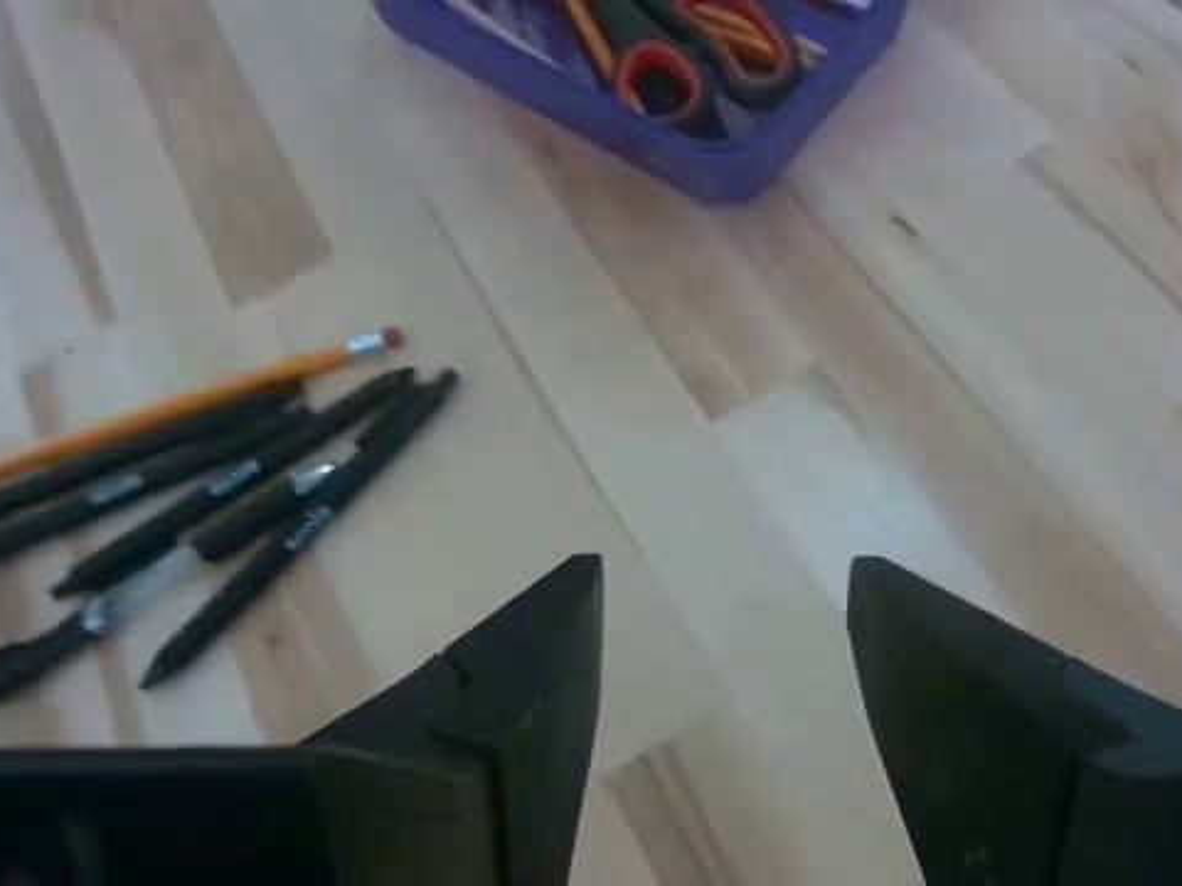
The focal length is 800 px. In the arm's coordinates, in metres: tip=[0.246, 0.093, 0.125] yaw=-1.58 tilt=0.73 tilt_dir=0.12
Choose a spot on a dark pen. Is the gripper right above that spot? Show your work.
Dark pen: at (126, 554)
Going straight down, the gripper lands at: (741, 676)
Gap right in the picture ≈ -0.212 m
Gap up in the picture ≈ 0.041 m
Picture right, in the arm's axes = (cos(yaw), sin(yaw)) = (cos(-1.58), sin(-1.58)) = (-0.009, -1.000)
Picture up, in the arm's axes = (-sin(yaw), cos(yaw)) = (1.000, -0.009)
Move = gap right × picture right + gap up × picture up = -0.212 × (-0.009, -1.000) + 0.041 × (1.000, -0.009) = (0.043, 0.212) m
New position = tip + move = (0.246, 0.093) + (0.043, 0.212) = (0.289, 0.305) m
Distance to move = √(0.043² + 0.212²) = 0.216 m
Lined up (within 0.02 m)? 0.216 ≥ 0.02, so no
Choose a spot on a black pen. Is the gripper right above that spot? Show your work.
Black pen: at (390, 434)
Going straight down, the gripper lands at: (741, 676)
Gap right in the picture ≈ -0.121 m
Gap up in the picture ≈ 0.084 m
Picture right, in the arm's axes = (cos(yaw), sin(yaw)) = (cos(-1.58), sin(-1.58)) = (-0.009, -1.000)
Picture up, in the arm's axes = (-sin(yaw), cos(yaw)) = (1.000, -0.009)
Move = gap right × picture right + gap up × picture up = -0.121 × (-0.009, -1.000) + 0.084 × (1.000, -0.009) = (0.085, 0.120) m
New position = tip + move = (0.246, 0.093) + (0.085, 0.120) = (0.331, 0.213) m
Distance to move = √(0.085² + 0.120²) = 0.147 m
Lined up (within 0.02 m)? 0.147 ≥ 0.02, so no
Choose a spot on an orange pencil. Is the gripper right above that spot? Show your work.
Orange pencil: at (368, 343)
Going straight down, the gripper lands at: (741, 676)
Gap right in the picture ≈ -0.136 m
Gap up in the picture ≈ 0.123 m
Picture right, in the arm's axes = (cos(yaw), sin(yaw)) = (cos(-1.58), sin(-1.58)) = (-0.009, -1.000)
Picture up, in the arm's axes = (-sin(yaw), cos(yaw)) = (1.000, -0.009)
Move = gap right × picture right + gap up × picture up = -0.136 × (-0.009, -1.000) + 0.123 × (1.000, -0.009) = (0.124, 0.135) m
New position = tip + move = (0.246, 0.093) + (0.124, 0.135) = (0.370, 0.228) m
Distance to move = √(0.124² + 0.135²) = 0.183 m
Lined up (within 0.02 m)? 0.183 ≥ 0.02, so no
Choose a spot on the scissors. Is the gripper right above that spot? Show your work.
Scissors: at (680, 50)
Going straight down, the gripper lands at: (741, 676)
Gap right in the picture ≈ -0.014 m
Gap up in the picture ≈ 0.228 m
Picture right, in the arm's axes = (cos(yaw), sin(yaw)) = (cos(-1.58), sin(-1.58)) = (-0.009, -1.000)
Picture up, in the arm's axes = (-sin(yaw), cos(yaw)) = (1.000, -0.009)
Move = gap right × picture right + gap up × picture up = -0.014 × (-0.009, -1.000) + 0.228 × (1.000, -0.009) = (0.228, 0.012) m
New position = tip + move = (0.246, 0.093) + (0.228, 0.012) = (0.474, 0.105) m
Distance to move = √(0.228² + 0.012²) = 0.228 m
Lined up (within 0.02 m)? 0.228 ≥ 0.02, so no
